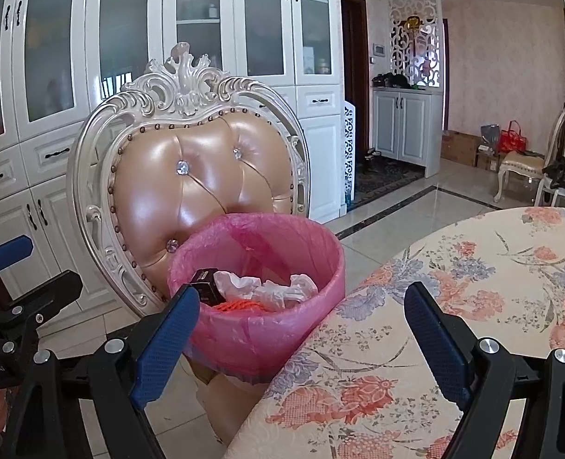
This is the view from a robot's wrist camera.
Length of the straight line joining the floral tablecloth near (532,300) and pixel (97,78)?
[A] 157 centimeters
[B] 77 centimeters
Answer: A
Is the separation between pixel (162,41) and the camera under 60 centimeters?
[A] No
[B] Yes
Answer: A
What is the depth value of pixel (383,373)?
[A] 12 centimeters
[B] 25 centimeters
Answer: B
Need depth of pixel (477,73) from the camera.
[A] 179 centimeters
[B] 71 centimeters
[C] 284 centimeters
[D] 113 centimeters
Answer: C
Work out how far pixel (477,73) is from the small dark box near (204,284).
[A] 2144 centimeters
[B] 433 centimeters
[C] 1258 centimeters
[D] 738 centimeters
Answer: B
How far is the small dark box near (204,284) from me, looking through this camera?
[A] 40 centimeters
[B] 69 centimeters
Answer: A
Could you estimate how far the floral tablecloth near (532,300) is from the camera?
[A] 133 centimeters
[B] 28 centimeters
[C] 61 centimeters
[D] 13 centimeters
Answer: B
